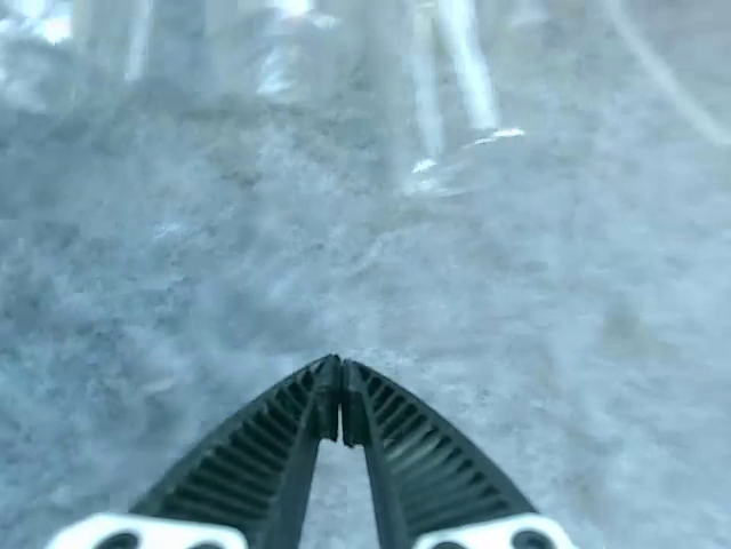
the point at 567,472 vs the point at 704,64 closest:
point at 567,472
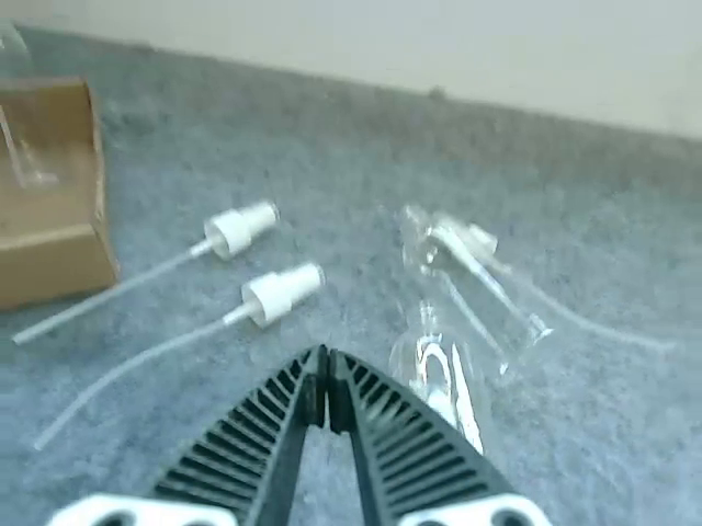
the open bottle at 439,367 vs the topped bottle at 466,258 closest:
open bottle
